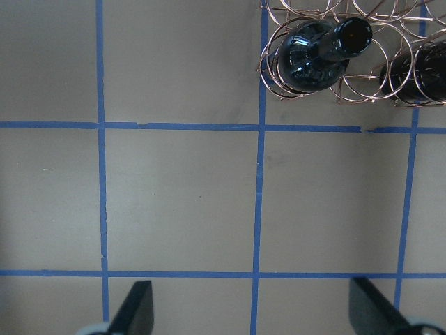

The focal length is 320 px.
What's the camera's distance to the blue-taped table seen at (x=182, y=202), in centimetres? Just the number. 50.7
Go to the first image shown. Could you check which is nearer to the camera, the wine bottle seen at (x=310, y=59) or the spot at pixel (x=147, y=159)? wine bottle seen at (x=310, y=59)
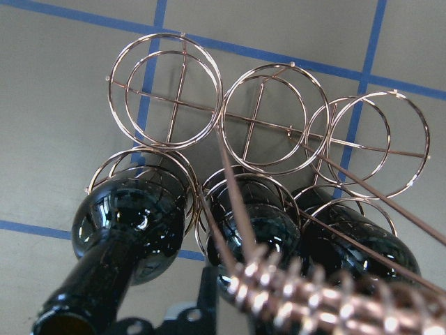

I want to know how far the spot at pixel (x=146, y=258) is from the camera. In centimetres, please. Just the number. 18.7
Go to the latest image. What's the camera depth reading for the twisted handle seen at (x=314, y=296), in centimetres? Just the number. 13.4
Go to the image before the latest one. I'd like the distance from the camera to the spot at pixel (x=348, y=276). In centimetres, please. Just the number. 52.9
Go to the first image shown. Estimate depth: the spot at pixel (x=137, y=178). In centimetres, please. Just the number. 50.1
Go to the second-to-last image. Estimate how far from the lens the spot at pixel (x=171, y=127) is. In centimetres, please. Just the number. 49.2
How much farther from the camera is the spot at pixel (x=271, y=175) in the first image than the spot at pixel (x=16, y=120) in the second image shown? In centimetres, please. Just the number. 15.7
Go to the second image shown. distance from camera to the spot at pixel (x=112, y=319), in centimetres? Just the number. 12.2
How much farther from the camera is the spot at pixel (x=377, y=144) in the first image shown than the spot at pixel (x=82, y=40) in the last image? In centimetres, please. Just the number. 16.1
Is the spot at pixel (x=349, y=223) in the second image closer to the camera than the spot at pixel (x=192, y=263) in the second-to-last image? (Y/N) Y.
